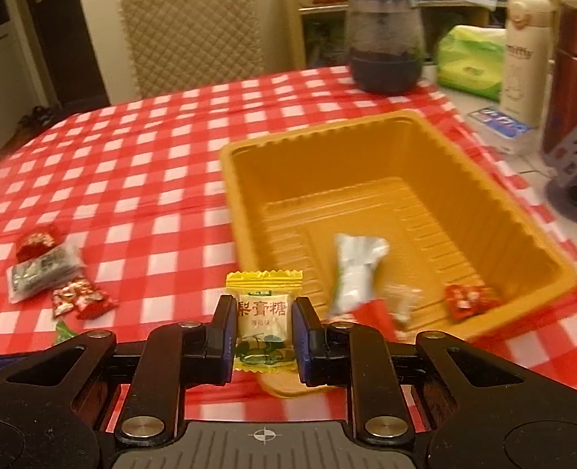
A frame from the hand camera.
<question>the depth at the white-green packet at x=357, y=273 in centimeters? Number only.</question>
<answer>31.0</answer>
<question>Between the yellow candy packet at x=264, y=326 and the green tissue pack at x=471, y=56, which is nearer the lens?</question>
<answer>yellow candy packet</answer>
<question>Distance between the orange tray at x=537, y=234 and the yellow candy packet at x=264, y=326 please
[centimeters] Number only.</question>
<answer>22.6</answer>
<question>how far is the white-green packet at x=357, y=273 from the red candy at x=468, y=299 in real life
[centimeters] Number only.</question>
<answer>8.7</answer>
<question>The white bottle at x=527, y=56 — depth in centimeters? Number only.</question>
<answer>43.5</answer>
